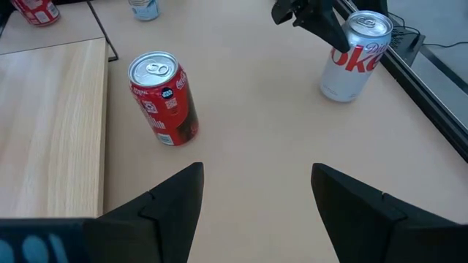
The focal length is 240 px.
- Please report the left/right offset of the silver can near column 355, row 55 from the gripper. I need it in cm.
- 14.3 cm right
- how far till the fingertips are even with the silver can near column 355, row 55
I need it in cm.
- 22.8 cm
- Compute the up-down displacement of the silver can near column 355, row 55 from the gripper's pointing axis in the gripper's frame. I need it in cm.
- 4.1 cm up
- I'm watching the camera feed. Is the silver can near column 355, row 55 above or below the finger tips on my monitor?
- above
